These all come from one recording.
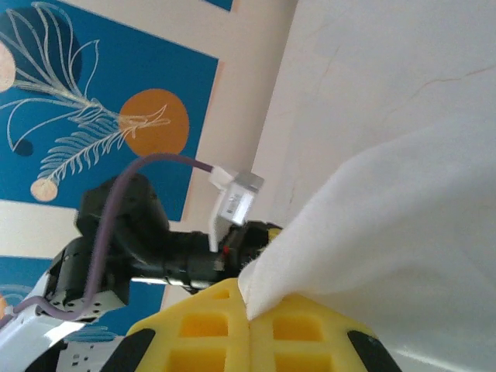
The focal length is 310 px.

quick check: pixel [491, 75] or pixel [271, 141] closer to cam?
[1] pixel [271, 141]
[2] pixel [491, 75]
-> [2]
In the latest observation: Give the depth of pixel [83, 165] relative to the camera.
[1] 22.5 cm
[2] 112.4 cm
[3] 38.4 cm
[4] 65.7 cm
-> [4]
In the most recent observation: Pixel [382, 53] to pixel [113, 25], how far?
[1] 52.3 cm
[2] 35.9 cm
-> [1]
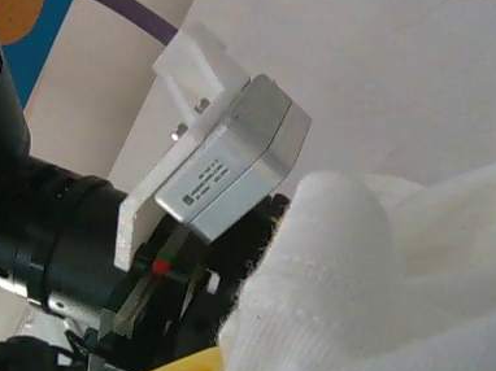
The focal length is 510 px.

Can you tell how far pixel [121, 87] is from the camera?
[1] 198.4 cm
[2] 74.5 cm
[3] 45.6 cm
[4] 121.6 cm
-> [2]
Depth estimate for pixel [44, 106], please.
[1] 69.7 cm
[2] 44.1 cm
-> [1]
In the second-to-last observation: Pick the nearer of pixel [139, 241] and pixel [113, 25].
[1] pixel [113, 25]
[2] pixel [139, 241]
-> [2]
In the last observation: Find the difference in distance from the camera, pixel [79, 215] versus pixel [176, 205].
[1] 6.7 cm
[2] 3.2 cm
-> [2]
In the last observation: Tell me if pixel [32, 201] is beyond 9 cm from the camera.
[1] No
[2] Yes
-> [2]
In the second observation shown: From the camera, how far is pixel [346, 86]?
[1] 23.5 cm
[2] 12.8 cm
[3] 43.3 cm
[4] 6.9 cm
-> [3]
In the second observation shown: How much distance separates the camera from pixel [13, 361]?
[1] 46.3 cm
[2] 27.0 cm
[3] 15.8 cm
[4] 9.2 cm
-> [1]
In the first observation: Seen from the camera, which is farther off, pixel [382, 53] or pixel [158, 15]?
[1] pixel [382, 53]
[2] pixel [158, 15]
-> [2]
